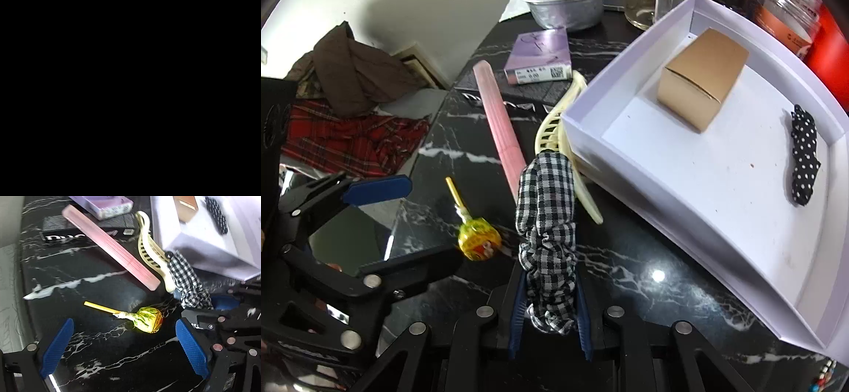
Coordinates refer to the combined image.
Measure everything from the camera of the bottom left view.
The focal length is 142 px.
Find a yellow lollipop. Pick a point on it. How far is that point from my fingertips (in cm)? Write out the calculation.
Where the fingertips would meet: at (123, 315), depth ≈ 13.1 cm
Yellow lollipop: at (147, 319), depth ≈ 12.4 cm
Forward = object depth - fingertip depth = 12.4 - 13.1 = -0.7 cm
Right of the fingertips ≈ 2.2 cm
Down from the fingertips ≈ 0.3 cm
Distance = √(forward² + right² + down²) = √((-0.7)² + 2.2² + 0.3²) = 2.3 cm
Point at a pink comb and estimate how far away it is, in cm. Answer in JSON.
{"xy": [110, 247], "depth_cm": 13.9}
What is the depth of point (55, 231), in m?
0.138
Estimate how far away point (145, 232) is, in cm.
15.7
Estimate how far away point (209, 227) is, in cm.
23.2
